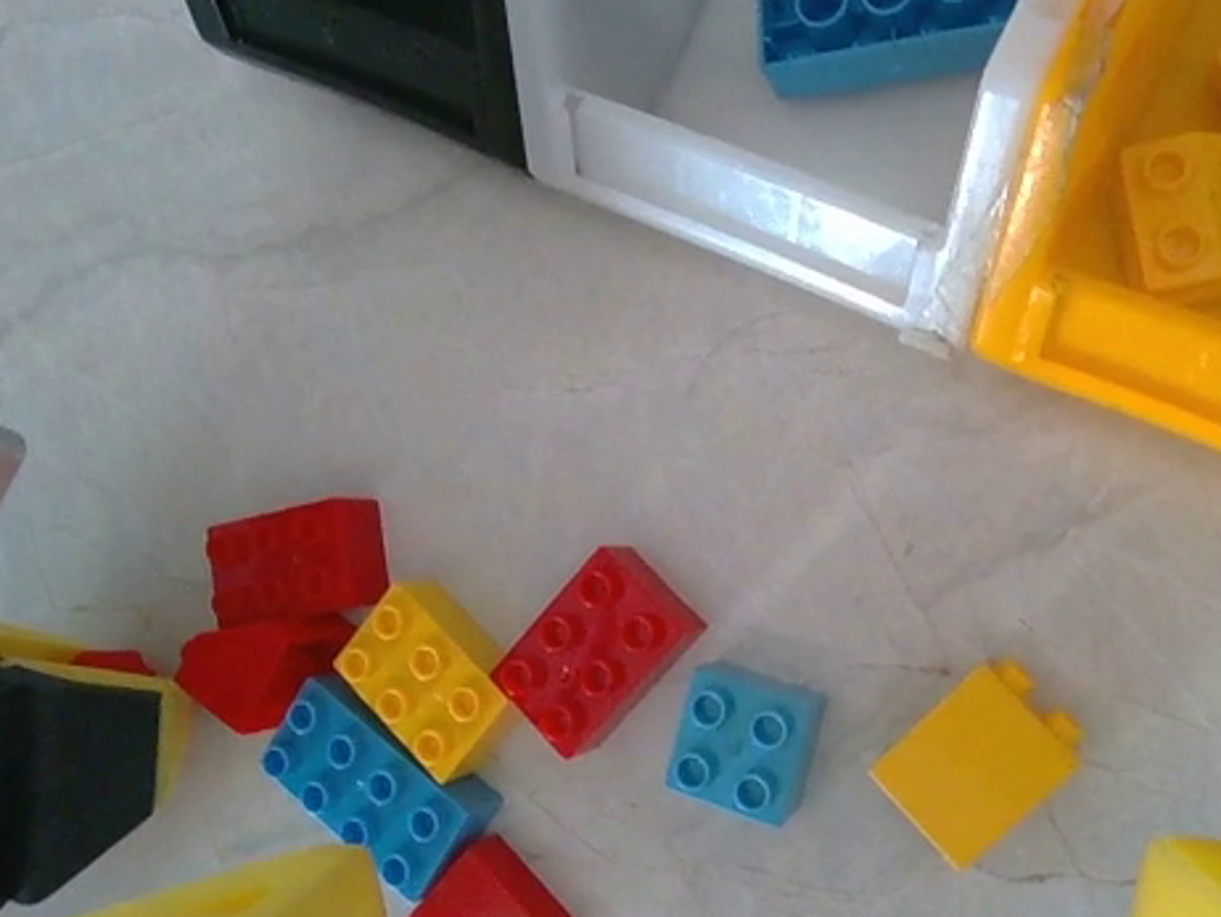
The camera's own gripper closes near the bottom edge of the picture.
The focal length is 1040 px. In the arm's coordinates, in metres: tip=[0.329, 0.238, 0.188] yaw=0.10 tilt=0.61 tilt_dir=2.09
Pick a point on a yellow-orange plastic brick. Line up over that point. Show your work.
Yellow-orange plastic brick: at (981, 759)
Where the gripper would land: (938, 713)
Error right in the picture ≈ 0.009 m
Error up in the picture ≈ -0.010 m
Picture right, in the arm's axes = (cos(yaw), sin(yaw)) = (cos(0.10), sin(0.10)) = (0.995, 0.100)
Picture up, in the arm's axes = (-sin(yaw), cos(yaw)) = (-0.100, 0.995)
Move = error right × picture right + error up × picture up = 0.009 × (0.995, 0.100) + (-0.010) × (-0.100, 0.995) = (0.010, -0.009) m
Target = tip + move = (0.329, 0.238) + (0.010, -0.009) = (0.339, 0.229) m
Distance to move = √(0.010² + (-0.009)²) = 0.013 m
Lined up before the move (within 0.02 m)? 0.013 < 0.02, so yes
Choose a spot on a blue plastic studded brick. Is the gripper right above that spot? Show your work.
Blue plastic studded brick: at (894, 1)
Where the gripper would land: (938, 713)
Error right in the picture ≈ -0.005 m
Error up in the picture ≈ 0.175 m
Picture right, in the arm's axes = (cos(yaw), sin(yaw)) = (cos(0.10), sin(0.10)) = (0.995, 0.100)
Picture up, in the arm's axes = (-sin(yaw), cos(yaw)) = (-0.100, 0.995)
Move = error right × picture right + error up × picture up = -0.005 × (0.995, 0.100) + 0.175 × (-0.100, 0.995) = (-0.022, 0.174) m
Target = tip + move = (0.329, 0.238) + (-0.022, 0.174) = (0.307, 0.412) m
Distance to move = √((-0.022)² + 0.174²) = 0.175 m
Lined up (within 0.02 m)? 0.175 ≥ 0.02, so no
